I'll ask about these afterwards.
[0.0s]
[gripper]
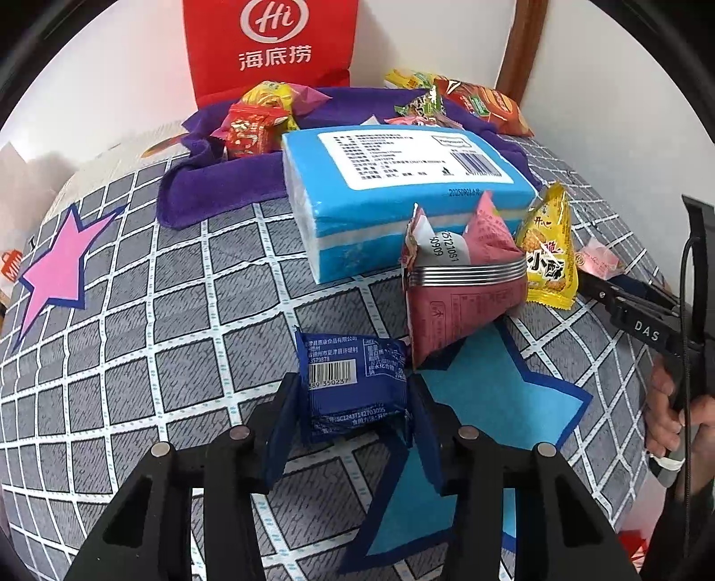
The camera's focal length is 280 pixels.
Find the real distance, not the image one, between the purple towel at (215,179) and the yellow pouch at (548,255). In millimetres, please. About 233 mm, straight-line.
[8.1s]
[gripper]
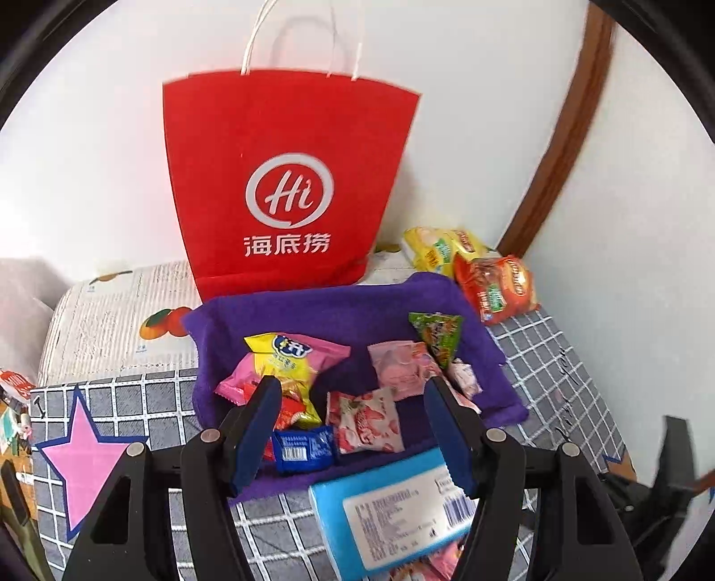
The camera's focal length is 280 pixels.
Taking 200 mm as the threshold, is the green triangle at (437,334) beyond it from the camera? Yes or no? Yes.
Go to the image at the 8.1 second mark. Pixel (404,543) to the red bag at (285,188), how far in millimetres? I get 319 mm.
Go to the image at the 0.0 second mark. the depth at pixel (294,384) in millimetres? Estimated at 103 mm.
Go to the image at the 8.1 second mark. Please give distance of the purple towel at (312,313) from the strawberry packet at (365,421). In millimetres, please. My estimate is 141 mm.
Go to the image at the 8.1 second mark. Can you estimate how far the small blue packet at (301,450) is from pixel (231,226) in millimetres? Roughly 220 mm in a straight line.
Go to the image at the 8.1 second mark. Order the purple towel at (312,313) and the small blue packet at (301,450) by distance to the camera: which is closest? The small blue packet sits closer.
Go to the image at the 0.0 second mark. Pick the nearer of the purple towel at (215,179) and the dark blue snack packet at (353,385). That's the dark blue snack packet.
